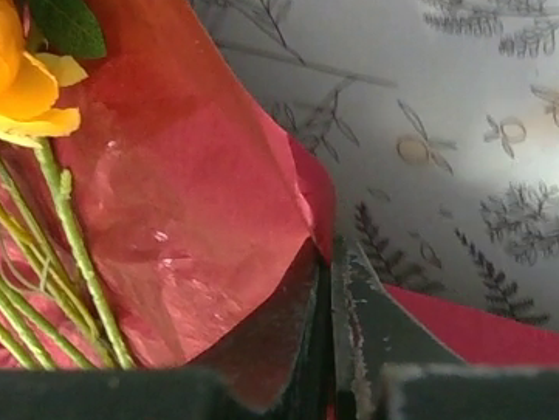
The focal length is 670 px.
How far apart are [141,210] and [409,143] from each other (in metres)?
0.098

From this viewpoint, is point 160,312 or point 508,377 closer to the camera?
point 508,377

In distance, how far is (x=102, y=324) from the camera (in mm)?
266

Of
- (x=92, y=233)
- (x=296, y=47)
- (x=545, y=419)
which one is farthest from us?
(x=92, y=233)

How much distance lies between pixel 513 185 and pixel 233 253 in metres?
0.093

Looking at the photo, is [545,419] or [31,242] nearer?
[545,419]

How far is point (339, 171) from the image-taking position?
0.187 metres

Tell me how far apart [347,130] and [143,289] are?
0.356 ft

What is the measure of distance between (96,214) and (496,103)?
142mm

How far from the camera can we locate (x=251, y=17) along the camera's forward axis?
175 millimetres

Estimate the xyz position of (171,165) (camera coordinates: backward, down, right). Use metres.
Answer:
(-0.208, -0.014, -0.033)

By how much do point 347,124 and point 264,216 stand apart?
0.040 meters

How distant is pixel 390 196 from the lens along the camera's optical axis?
18.4 centimetres

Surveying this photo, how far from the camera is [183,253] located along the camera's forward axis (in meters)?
0.230

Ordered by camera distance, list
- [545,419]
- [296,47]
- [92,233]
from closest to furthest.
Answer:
[545,419] → [296,47] → [92,233]

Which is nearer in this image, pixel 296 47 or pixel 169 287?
pixel 296 47

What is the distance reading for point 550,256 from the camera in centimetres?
16.8

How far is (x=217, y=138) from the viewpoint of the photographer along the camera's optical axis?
192 mm

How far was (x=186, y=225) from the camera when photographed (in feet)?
0.726

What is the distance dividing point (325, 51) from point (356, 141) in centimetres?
2.6

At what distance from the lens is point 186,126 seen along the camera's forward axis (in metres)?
0.195

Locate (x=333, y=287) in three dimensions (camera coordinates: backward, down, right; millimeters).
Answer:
(-111, 12, 9)

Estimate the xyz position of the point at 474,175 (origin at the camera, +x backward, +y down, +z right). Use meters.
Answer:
(-0.167, -0.009, 0.050)
